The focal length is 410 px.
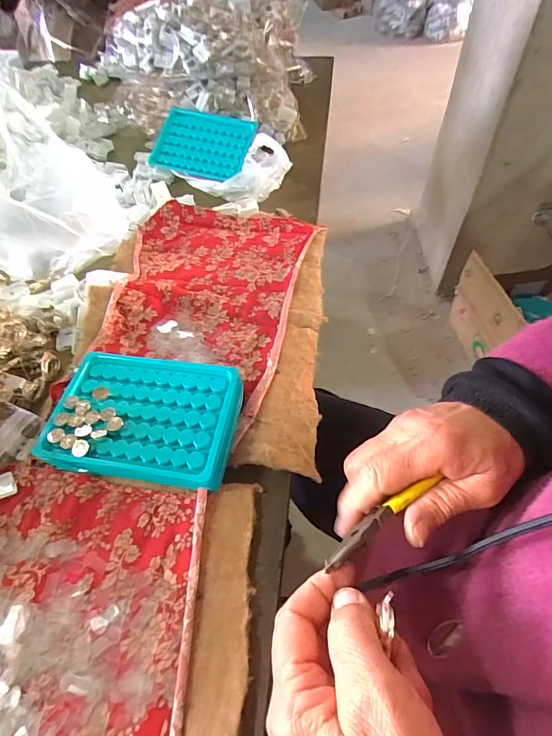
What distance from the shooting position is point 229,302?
0.41m

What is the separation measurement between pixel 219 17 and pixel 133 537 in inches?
25.09

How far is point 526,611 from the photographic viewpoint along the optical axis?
0.22 meters

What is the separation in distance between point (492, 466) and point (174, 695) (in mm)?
227

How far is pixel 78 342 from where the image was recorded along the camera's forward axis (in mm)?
399

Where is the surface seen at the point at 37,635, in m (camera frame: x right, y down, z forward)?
(-0.146, 0.164, 0.251)

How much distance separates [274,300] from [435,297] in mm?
1124

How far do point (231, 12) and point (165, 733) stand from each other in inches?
29.13

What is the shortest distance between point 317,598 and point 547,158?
3.855ft

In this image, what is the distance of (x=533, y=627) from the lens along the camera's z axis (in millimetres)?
214

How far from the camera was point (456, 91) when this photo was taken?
3.440ft

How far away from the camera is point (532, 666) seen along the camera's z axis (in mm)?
203

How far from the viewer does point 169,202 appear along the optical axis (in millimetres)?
497

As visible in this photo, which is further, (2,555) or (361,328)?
(361,328)

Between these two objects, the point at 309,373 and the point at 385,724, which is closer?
the point at 385,724

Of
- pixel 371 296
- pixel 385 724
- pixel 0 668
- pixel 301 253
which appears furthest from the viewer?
pixel 371 296

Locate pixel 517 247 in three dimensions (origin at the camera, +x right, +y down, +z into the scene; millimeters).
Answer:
(704, -350, 1195)

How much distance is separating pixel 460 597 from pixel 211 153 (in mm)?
576

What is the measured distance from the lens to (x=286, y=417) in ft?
1.08

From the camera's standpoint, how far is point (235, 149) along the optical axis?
0.56 metres

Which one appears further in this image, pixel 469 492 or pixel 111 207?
pixel 111 207

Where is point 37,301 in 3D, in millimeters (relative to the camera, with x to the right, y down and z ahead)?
(-249, -69, 429)

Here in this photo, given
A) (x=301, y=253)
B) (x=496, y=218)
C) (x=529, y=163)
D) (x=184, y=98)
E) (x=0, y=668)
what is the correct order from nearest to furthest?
(x=0, y=668) → (x=301, y=253) → (x=184, y=98) → (x=529, y=163) → (x=496, y=218)
